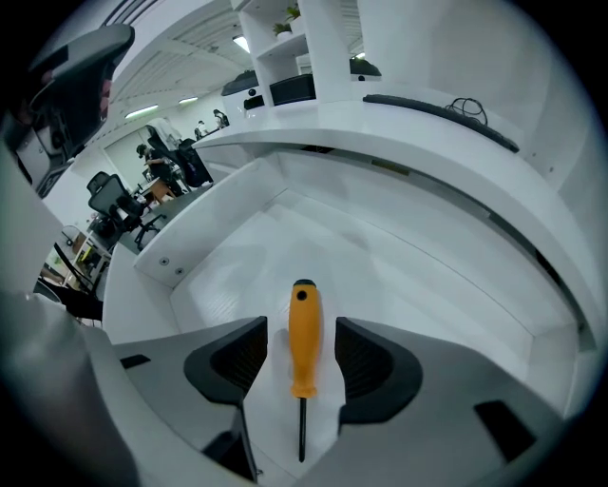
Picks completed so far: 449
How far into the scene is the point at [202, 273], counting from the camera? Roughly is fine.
About 8 inches.
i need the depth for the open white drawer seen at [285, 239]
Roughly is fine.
About 9 inches.
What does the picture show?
It shows a gripper's fisheye view of a screwdriver in an open white drawer, with an office behind.
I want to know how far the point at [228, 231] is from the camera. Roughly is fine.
About 10 inches.
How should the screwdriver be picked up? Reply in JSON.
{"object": "screwdriver", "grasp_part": "handle", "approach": "close the jaws on both sides of the handle", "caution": "lift it clear of the drawer walls"}
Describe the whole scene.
A gripper with two dark-padded jaws reaches over an open white drawer, with a yellow-orange handled screwdriver between the jaws. Above the drawer is a white desktop with a dark keyboard-like bar and a cable on it. In the background is an office with black chairs, shelves with plants and ceiling lights.
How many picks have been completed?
So far, 449 picks have been completed.
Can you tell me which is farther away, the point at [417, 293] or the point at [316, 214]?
The point at [316, 214].
